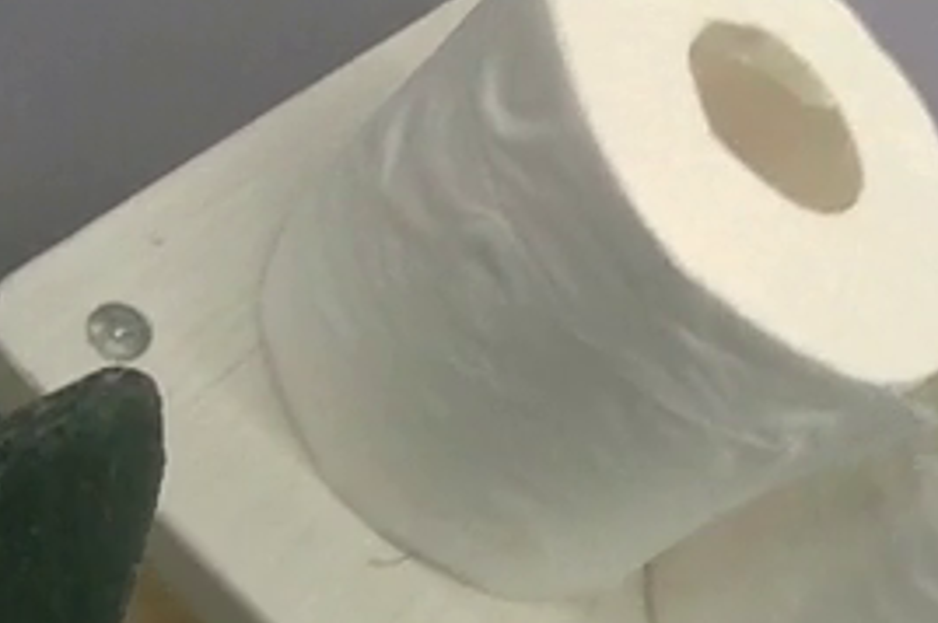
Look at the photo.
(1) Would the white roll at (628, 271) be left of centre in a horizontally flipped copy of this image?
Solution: yes
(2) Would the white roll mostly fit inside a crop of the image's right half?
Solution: yes
